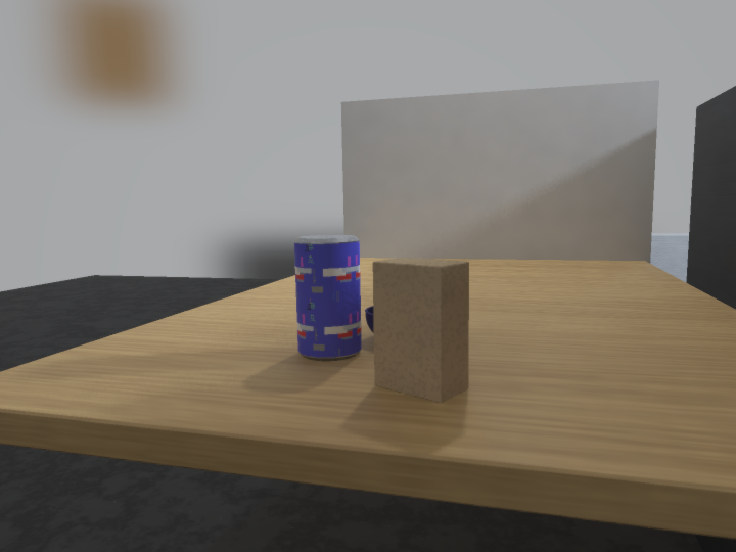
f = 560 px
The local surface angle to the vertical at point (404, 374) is 0 deg.
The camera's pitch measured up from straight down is 82 deg.
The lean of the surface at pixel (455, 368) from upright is 0 deg.
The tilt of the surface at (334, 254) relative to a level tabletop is 90 deg.
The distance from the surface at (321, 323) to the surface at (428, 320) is 15 centimetres.
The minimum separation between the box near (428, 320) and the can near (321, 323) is 7 centimetres.
